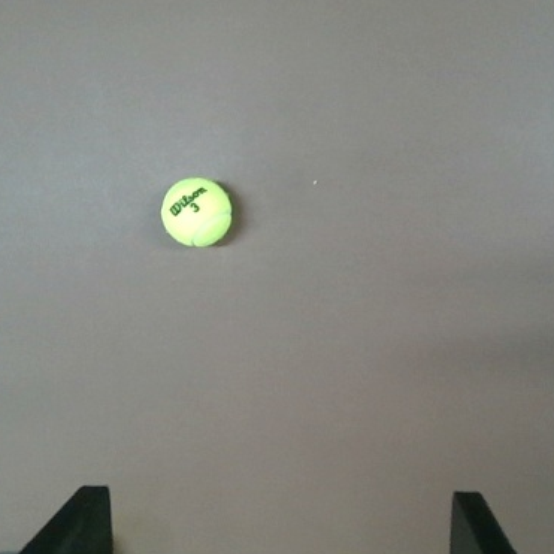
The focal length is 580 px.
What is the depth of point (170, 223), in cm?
56.7
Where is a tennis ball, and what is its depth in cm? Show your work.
Location: (196, 209)
Edge pixels: (162, 212), (230, 212)
Size in pixels = 230 - 162 = 68 px
Physical size ~ 6.7 cm
Depth = focal length * physical size / size in pixels = 580 * 6.7 / 68 = 57.1 cm
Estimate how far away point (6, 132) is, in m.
0.611
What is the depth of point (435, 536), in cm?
66.5
